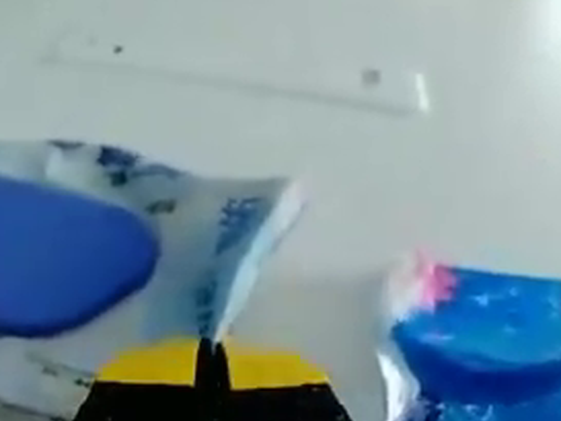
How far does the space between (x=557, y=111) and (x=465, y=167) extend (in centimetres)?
14.0

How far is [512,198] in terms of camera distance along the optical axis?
0.758 ft

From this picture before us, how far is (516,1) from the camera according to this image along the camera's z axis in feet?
1.548

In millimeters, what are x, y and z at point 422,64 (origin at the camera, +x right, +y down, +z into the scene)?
(116, -112, 322)

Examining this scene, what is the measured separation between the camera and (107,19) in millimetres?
341

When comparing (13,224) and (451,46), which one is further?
(451,46)

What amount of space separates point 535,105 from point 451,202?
0.155 meters

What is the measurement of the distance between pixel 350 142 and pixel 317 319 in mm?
115

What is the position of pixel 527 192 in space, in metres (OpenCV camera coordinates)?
(0.151, -0.006, 0.236)

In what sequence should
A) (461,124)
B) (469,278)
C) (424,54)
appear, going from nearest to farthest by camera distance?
1. (469,278)
2. (461,124)
3. (424,54)

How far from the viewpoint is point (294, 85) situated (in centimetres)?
28.5

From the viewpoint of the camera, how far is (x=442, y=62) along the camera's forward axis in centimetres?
32.8

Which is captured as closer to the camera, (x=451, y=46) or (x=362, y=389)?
(x=362, y=389)

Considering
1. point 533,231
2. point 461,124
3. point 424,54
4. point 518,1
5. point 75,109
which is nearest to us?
point 533,231

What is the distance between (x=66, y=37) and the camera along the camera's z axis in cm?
31.6

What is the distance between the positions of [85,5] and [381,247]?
0.361 metres

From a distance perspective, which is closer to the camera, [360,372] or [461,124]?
[360,372]

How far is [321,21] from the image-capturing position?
358 mm

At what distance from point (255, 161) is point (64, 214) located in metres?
0.104

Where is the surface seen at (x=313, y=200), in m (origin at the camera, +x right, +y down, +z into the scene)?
(0.017, -0.005, 0.219)

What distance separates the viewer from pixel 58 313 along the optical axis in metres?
0.151

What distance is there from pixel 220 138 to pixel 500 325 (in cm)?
17.6

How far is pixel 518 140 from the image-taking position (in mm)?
268
